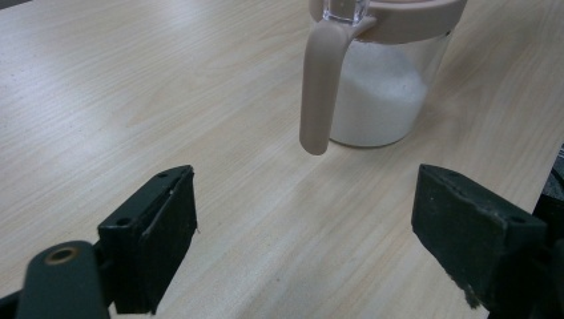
The image puts point (407, 28) at a depth of thirteen centimetres.
The image puts point (447, 93) at a depth of twenty-three centimetres.
The image puts point (315, 39) at a depth of twelve centimetres.
The image puts point (450, 140) at a depth of twenty centimetres.
